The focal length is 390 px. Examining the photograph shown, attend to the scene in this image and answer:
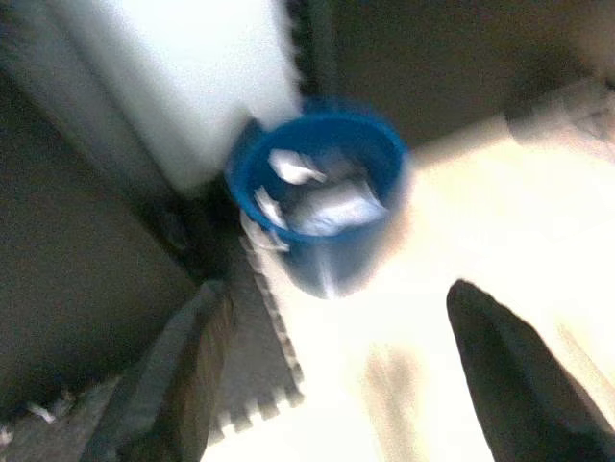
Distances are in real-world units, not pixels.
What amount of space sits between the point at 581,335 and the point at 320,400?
1.857ft

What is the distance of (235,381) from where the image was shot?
2.651ft

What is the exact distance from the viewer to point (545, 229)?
3.067 feet

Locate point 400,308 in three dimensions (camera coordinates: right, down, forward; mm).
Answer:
(202, 172, 865)

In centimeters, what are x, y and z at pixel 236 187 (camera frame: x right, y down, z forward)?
(-13.7, -8.3, 72.4)

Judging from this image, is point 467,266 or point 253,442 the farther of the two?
point 467,266

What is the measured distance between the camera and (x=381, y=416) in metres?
0.753

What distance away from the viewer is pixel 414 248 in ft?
3.074

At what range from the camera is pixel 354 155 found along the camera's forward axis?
2.727 feet

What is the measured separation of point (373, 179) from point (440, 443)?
52.9 cm

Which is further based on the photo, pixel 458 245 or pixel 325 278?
pixel 458 245

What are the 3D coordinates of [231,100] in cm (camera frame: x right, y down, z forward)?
(-18.4, -30.6, 89.7)

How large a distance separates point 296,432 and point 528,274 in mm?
619

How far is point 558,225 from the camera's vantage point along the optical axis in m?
0.937

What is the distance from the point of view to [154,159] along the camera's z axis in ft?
3.082

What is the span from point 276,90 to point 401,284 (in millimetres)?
544

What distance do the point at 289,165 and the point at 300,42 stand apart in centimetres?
27.4

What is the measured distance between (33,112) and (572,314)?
0.990 metres

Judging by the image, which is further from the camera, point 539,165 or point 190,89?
point 539,165

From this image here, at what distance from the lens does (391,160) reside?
2.423ft

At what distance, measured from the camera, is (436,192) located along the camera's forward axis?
1.010 meters
